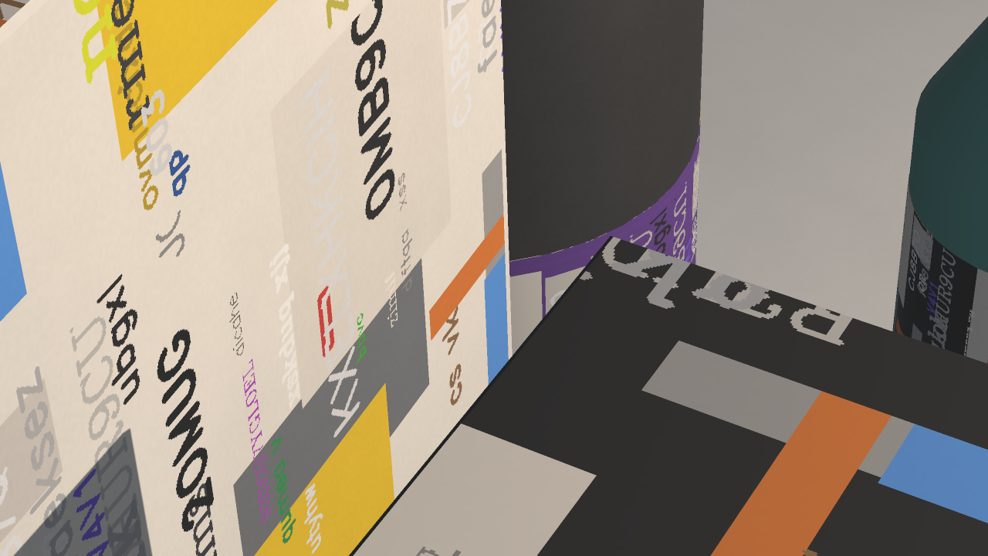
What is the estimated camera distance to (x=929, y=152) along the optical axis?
0.512 metres

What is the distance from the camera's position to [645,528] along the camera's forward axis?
0.224m

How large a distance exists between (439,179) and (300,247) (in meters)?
0.038

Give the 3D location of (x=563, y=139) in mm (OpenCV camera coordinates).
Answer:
(12, -24, 427)

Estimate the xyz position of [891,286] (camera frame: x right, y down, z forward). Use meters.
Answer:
(0.108, 0.002, 0.671)

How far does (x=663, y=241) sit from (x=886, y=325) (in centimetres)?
21.2

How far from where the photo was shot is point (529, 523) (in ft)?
0.737

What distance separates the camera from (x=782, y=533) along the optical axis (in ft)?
0.731

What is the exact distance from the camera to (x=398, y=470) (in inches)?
13.70

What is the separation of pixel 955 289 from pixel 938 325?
0.013 meters

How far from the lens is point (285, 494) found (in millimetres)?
315

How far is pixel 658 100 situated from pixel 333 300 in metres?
0.139

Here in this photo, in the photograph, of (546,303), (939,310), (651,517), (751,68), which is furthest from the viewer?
(751,68)

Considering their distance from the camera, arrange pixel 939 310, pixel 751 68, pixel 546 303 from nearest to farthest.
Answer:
pixel 546 303 → pixel 939 310 → pixel 751 68

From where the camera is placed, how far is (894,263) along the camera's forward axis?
67.8 cm

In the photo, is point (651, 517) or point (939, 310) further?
point (939, 310)

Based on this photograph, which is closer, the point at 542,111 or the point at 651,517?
the point at 651,517

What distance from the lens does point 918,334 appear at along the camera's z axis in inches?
21.25

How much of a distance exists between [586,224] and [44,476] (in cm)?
19.7

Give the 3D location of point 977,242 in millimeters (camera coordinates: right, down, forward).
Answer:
(100, -7, 508)

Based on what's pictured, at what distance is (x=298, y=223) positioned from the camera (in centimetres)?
29.6

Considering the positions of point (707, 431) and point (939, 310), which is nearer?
point (707, 431)

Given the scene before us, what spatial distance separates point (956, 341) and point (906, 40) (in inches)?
9.69
